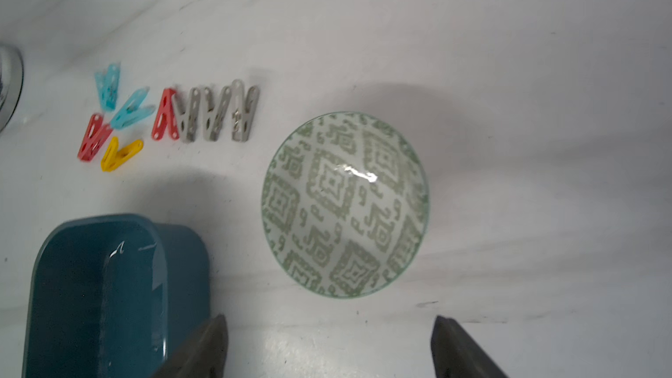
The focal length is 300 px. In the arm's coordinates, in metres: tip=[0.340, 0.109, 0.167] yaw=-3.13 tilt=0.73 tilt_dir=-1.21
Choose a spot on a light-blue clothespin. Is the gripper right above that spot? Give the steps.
Light-blue clothespin: pixel (108, 77)
Where the gripper would land: (377, 286)
Offset right in the image ≈ -0.351 m
Offset up in the image ≈ 0.212 m
Image right, in the arm's axes = (cos(yaw), sin(yaw)) = (cos(-3.13), sin(-3.13)) = (-1.000, -0.012)
Image up, in the arm's axes = (-sin(yaw), cos(yaw)) = (0.012, -1.000)
Move = offset right × image right + offset up × image up = -0.351 × (-1.000, -0.012) + 0.212 × (0.012, -1.000) = (0.354, -0.208) m
Goal = tip + move = (0.340, 0.109) + (0.354, -0.208) = (0.694, -0.099) m
Distance to move = √(0.354² + (-0.208)²) = 0.411 m
Lined up (within 0.02 m)? 0.411 ≥ 0.02, so no
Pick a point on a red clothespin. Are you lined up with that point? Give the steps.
Red clothespin: pixel (99, 130)
Where the gripper would land: (377, 286)
Offset right in the image ≈ -0.344 m
Offset up in the image ≈ 0.143 m
Image right, in the arm's axes = (cos(yaw), sin(yaw)) = (cos(-3.13), sin(-3.13)) = (-1.000, -0.012)
Image up, in the arm's axes = (-sin(yaw), cos(yaw)) = (0.012, -1.000)
Move = offset right × image right + offset up × image up = -0.344 × (-1.000, -0.012) + 0.143 × (0.012, -1.000) = (0.346, -0.139) m
Goal = tip + move = (0.340, 0.109) + (0.346, -0.139) = (0.686, -0.030) m
Distance to move = √(0.346² + (-0.139)²) = 0.373 m
Lined up (within 0.02 m)? 0.373 ≥ 0.02, so no
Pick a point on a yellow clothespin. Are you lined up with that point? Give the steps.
Yellow clothespin: pixel (116, 156)
Where the gripper would land: (377, 286)
Offset right in the image ≈ -0.315 m
Offset up in the image ≈ 0.112 m
Image right, in the arm's axes = (cos(yaw), sin(yaw)) = (cos(-3.13), sin(-3.13)) = (-1.000, -0.012)
Image up, in the arm's axes = (-sin(yaw), cos(yaw)) = (0.012, -1.000)
Move = offset right × image right + offset up × image up = -0.315 × (-1.000, -0.012) + 0.112 × (0.012, -1.000) = (0.316, -0.108) m
Goal = tip + move = (0.340, 0.109) + (0.316, -0.108) = (0.656, 0.001) m
Distance to move = √(0.316² + (-0.108)²) = 0.334 m
Lined up (within 0.02 m)? 0.334 ≥ 0.02, so no
